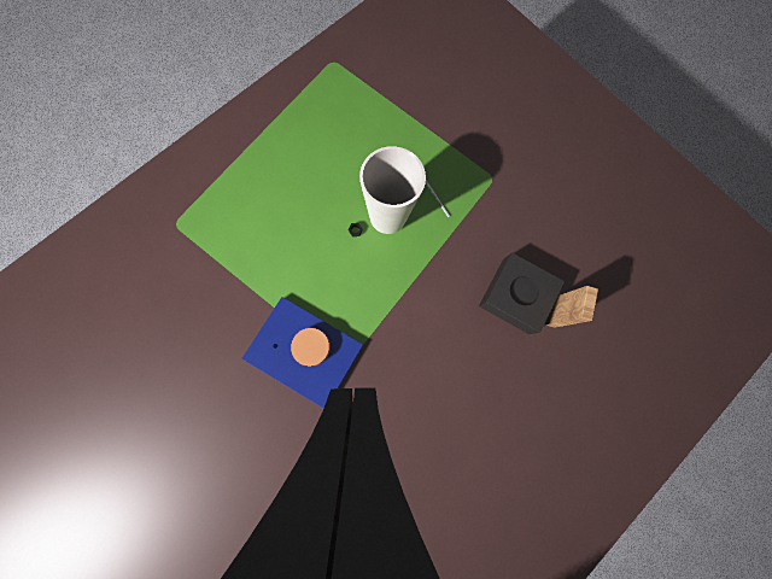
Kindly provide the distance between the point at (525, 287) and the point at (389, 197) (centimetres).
20.7
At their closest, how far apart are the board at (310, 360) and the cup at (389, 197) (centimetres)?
13.6
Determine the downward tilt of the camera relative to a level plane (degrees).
79
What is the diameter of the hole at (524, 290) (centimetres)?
3.6
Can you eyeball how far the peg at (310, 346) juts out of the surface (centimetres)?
1.5
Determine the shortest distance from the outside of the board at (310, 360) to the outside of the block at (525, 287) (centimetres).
15.5
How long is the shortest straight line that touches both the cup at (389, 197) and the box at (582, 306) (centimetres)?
20.5
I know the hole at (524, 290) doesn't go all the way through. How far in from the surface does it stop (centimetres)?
0.7
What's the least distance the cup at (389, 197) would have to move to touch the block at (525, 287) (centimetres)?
13.2
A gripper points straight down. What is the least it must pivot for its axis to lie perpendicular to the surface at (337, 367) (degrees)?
0
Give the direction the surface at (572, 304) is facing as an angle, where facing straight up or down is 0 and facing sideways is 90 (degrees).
90
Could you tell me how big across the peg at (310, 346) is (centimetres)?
4.4
